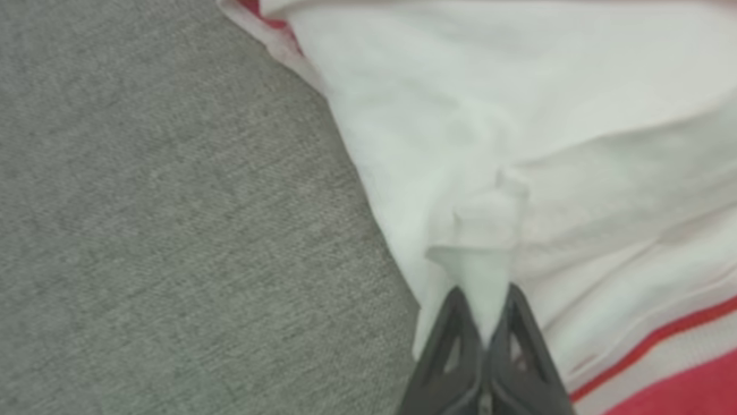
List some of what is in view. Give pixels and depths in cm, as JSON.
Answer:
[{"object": "white sleeve", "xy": [646, 78], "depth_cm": 11.9}]

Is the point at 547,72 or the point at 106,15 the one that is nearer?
the point at 547,72

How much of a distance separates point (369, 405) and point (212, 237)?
5.3 cm

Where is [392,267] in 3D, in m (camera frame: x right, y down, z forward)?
(0.006, 0.014, 0.128)

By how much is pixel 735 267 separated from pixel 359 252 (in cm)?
8.4

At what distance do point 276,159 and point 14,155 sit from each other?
6.3 cm

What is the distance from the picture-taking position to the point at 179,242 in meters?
0.14

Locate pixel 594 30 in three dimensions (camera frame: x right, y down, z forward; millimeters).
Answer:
(51, -41, 122)

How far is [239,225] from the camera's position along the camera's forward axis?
0.441ft

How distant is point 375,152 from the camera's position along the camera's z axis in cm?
12.5

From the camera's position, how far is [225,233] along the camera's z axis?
135mm

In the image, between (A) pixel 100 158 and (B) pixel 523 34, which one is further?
(A) pixel 100 158

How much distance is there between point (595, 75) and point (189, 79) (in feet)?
0.31

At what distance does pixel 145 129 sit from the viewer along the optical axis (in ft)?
0.47

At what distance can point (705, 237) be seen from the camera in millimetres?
110

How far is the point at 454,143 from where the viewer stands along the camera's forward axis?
0.12m

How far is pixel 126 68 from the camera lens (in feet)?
0.48
